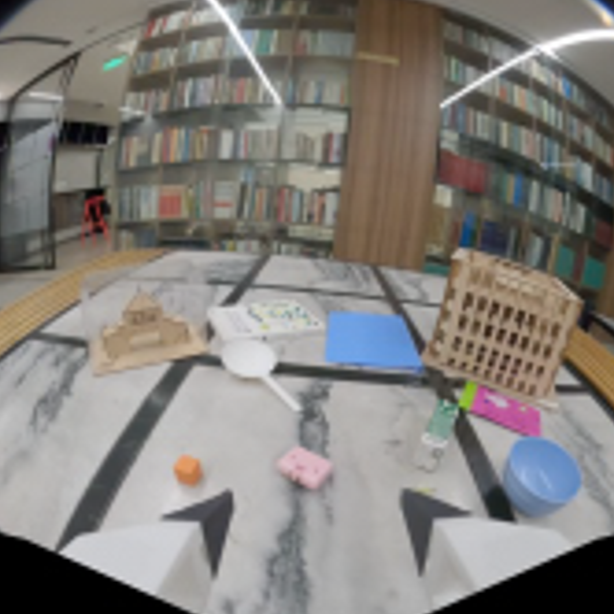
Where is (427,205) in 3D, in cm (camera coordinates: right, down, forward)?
(90.9, -79.9, 227.8)

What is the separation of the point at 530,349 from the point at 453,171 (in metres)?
2.055

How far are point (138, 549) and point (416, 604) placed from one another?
13.23 inches

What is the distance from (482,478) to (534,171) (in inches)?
113.99

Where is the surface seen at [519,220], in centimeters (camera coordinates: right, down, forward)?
(190.6, -84.7, 239.0)

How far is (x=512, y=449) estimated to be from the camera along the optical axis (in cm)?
40.0

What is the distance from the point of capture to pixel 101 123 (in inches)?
191.29

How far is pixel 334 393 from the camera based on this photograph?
0.623m

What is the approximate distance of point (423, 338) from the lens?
0.928 meters

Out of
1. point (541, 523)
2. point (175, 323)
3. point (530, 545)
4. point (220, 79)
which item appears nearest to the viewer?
point (530, 545)

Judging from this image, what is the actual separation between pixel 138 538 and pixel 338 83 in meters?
2.755

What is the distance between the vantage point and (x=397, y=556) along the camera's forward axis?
28.9cm

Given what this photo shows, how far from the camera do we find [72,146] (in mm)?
4272

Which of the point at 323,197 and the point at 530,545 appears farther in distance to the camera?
the point at 323,197

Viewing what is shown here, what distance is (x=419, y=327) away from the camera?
3.301 ft

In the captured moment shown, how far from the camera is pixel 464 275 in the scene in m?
0.675

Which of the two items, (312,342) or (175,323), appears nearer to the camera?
(175,323)

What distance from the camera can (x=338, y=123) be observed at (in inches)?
88.68

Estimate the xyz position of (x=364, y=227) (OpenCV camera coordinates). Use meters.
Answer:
(0.429, -0.609, 2.379)

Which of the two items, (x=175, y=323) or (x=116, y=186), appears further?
(x=116, y=186)

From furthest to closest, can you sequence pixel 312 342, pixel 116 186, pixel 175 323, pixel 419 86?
1. pixel 116 186
2. pixel 419 86
3. pixel 312 342
4. pixel 175 323

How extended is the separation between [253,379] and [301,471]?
272 millimetres

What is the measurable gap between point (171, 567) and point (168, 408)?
0.514 m
